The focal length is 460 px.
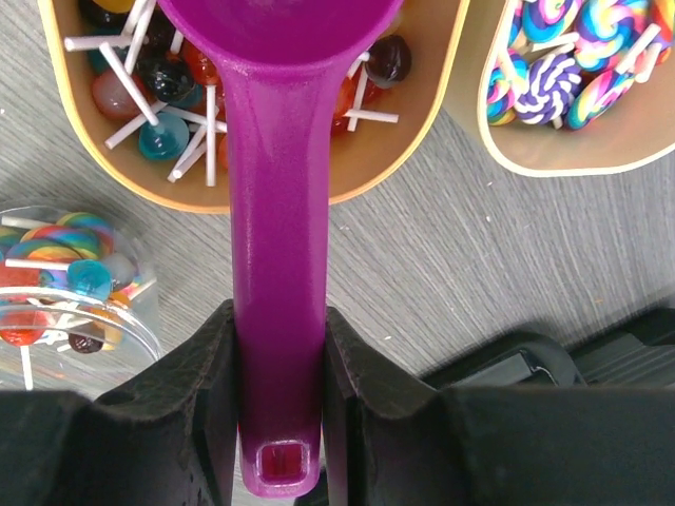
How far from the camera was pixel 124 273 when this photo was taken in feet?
0.535

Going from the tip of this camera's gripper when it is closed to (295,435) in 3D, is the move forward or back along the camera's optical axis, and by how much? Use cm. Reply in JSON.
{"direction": "back", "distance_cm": 3.4}

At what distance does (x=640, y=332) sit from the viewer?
33.4 cm

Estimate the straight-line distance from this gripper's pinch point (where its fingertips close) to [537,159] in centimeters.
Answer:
10.8

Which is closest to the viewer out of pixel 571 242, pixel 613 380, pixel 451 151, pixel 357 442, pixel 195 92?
pixel 357 442

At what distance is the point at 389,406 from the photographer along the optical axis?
0.068 metres

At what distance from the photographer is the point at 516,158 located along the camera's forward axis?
0.166 metres

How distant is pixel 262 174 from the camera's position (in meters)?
0.099

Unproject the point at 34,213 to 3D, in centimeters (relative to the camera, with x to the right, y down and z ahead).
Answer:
(-11.2, -1.5, 15.7)

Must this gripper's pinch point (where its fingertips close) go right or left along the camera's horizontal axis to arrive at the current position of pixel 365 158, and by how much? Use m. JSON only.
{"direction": "right", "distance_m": 0.027}

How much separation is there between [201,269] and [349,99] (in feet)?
0.339

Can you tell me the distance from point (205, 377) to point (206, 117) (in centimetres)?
8.4

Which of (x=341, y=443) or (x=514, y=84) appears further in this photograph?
(x=514, y=84)

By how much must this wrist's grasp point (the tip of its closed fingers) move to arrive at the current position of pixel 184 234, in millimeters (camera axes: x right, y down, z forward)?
(-47, -28, 41)

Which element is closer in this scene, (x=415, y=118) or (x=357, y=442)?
(x=357, y=442)

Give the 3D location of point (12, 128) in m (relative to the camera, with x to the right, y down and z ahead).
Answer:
(-0.109, -0.042, 0.142)

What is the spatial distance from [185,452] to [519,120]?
0.181m

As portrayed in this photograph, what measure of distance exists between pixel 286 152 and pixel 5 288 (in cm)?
9.7

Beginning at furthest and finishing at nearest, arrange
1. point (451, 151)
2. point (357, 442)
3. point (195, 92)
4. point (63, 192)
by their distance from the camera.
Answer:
point (451, 151) → point (63, 192) → point (195, 92) → point (357, 442)

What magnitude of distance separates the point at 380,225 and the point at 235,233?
12.2cm

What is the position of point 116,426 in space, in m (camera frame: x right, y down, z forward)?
(-0.021, 0.017, 0.041)

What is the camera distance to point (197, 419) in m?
0.071

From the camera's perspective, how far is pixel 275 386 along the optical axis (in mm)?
110

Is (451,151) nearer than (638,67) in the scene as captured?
No

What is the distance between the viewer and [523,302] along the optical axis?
295mm

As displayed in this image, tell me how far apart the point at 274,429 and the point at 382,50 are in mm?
114

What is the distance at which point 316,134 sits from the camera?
10.0cm
